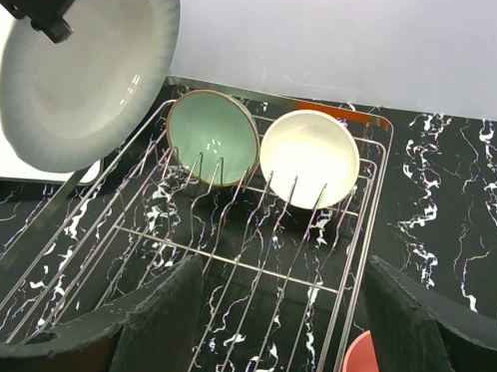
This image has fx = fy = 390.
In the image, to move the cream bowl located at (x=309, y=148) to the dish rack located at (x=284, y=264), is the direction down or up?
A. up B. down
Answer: B.
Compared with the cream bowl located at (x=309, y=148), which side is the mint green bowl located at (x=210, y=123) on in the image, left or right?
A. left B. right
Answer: A.
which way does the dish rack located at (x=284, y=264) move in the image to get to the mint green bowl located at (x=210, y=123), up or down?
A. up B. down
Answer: A.
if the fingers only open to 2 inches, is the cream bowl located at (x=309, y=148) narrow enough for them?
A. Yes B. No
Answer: B.
